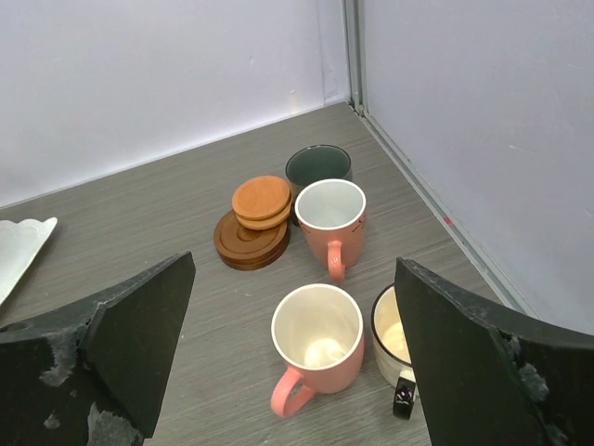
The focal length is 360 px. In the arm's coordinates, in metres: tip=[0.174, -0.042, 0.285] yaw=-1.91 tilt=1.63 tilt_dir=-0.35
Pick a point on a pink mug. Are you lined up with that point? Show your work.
Pink mug: pixel (316, 329)
Going straight down, the gripper lands at: (353, 435)
Error right in the image ≈ -0.026 m
Error up in the image ≈ 0.093 m
Image right, in the arm's axes = (cos(yaw), sin(yaw)) = (cos(-1.91), sin(-1.91)) = (-0.333, -0.943)
Image up, in the arm's axes = (-sin(yaw), cos(yaw)) = (0.943, -0.333)
Move = error right × image right + error up × image up = -0.026 × (-0.333, -0.943) + 0.093 × (0.943, -0.333) = (0.096, -0.006) m
Goal = tip + move = (0.174, -0.042) + (0.096, -0.006) = (0.270, -0.048) m
Distance to move = √(0.096² + (-0.006)²) = 0.096 m
Lined up (within 0.02 m)? 0.096 ≥ 0.02, so no
